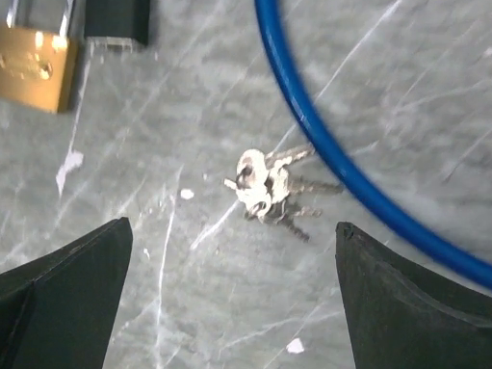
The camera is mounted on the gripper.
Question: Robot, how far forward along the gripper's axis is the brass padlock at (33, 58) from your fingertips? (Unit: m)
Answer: 0.132 m.

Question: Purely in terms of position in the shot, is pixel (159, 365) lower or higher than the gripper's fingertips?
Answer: Lower.

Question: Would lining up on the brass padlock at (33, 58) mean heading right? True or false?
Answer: False

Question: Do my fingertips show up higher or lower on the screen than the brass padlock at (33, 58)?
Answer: Lower.

